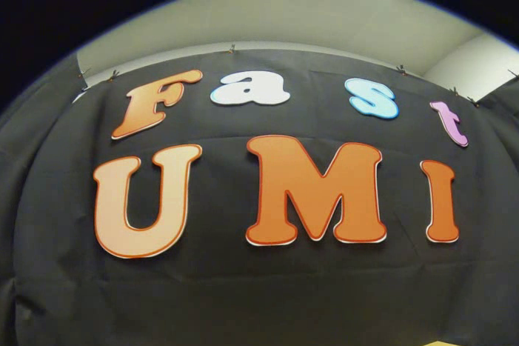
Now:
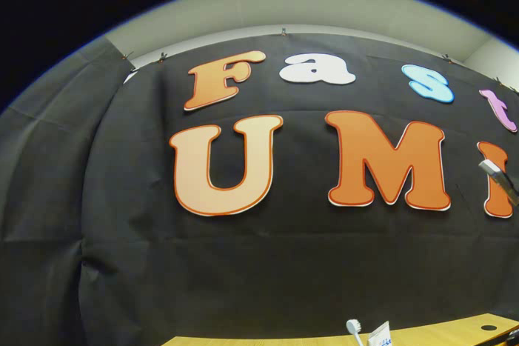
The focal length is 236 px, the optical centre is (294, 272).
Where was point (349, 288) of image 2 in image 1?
[274, 331]
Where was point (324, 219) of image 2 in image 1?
[244, 260]
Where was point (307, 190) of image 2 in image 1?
[225, 227]
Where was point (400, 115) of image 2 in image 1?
[332, 136]
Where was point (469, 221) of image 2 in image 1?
[408, 250]
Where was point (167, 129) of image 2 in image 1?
[95, 159]
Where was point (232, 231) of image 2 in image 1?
[149, 275]
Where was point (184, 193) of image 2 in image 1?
[103, 233]
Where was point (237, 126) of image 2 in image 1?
[156, 158]
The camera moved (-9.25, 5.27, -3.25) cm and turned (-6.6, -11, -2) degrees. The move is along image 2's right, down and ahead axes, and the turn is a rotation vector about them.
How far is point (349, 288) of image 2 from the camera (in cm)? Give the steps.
In image 1: (274, 331)
Lens distortion: too large to triangulate
Depth by eye ≈ 62.6 cm
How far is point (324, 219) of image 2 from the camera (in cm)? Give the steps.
In image 1: (244, 260)
Lens distortion: too large to triangulate
Depth by eye ≈ 58.6 cm
